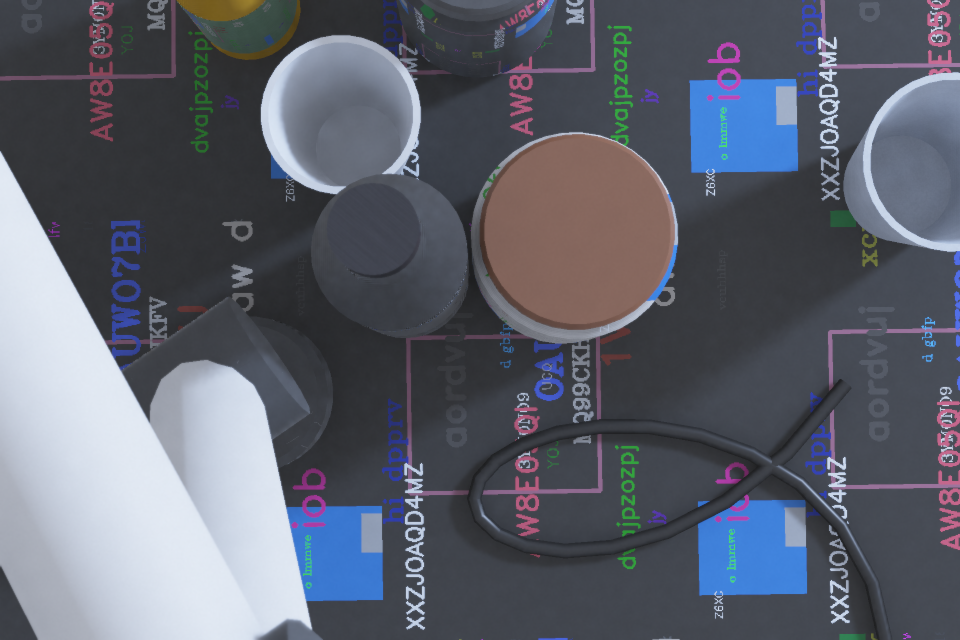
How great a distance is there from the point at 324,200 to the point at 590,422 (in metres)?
0.163

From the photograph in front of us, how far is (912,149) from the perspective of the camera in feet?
2.441

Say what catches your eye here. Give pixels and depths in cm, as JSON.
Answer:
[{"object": "cup", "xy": [340, 112], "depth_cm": 74.4}]

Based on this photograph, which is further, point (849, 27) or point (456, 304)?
point (849, 27)

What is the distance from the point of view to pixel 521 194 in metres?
0.628

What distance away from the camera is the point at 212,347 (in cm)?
57.7

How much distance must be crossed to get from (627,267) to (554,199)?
40mm

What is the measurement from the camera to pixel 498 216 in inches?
24.73

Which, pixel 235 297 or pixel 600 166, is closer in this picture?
pixel 600 166

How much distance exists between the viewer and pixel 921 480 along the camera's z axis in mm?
743

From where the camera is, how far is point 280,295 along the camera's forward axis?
74.5 cm

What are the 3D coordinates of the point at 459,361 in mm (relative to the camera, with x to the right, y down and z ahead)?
(-10, 19, 744)

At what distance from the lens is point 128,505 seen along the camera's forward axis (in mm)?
324

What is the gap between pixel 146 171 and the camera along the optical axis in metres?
0.747

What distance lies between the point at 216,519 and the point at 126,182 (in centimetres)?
35.7

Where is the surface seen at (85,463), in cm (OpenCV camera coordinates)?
(-8.1, 2.9, 32.6)

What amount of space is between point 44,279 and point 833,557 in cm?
48.9

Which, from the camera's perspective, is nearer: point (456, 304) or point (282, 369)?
point (282, 369)
